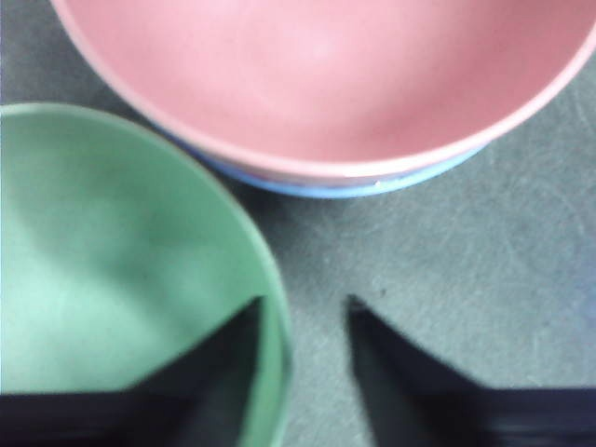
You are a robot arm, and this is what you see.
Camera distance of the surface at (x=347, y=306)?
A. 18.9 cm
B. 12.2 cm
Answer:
B.
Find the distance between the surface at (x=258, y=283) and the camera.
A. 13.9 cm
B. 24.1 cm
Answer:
A.
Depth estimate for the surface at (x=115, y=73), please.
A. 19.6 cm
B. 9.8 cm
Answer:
B.
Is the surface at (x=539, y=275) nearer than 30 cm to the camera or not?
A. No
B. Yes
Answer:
B.
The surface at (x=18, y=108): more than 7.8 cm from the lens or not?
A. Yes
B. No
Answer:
A.
